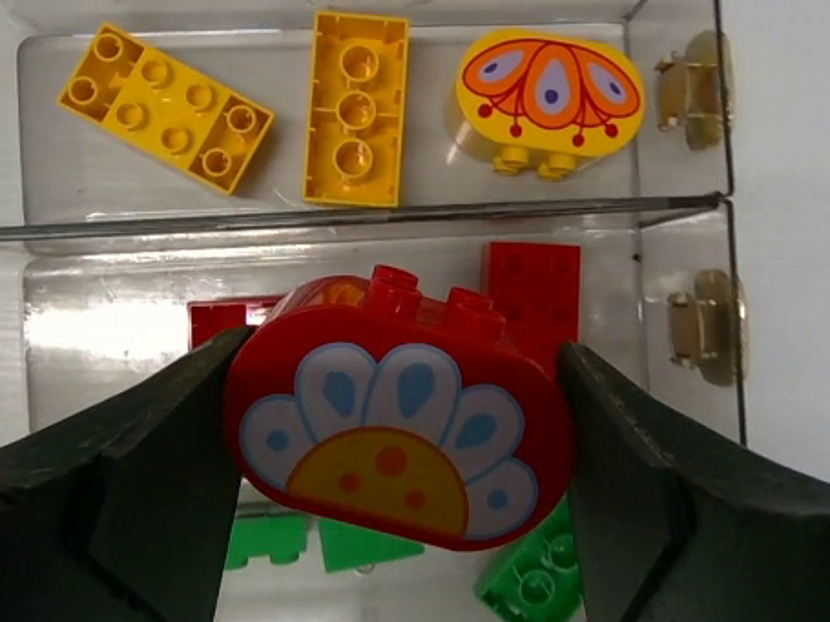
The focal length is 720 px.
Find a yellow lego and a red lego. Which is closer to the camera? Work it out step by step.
Yellow lego: pixel (132, 88), depth ≈ 23.2 cm
Red lego: pixel (387, 411), depth ≈ 12.4 cm
Comparison: 12.4 < 23.2
Answer: red lego
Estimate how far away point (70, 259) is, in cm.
24.8
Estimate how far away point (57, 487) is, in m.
0.071
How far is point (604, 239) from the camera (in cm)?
26.8
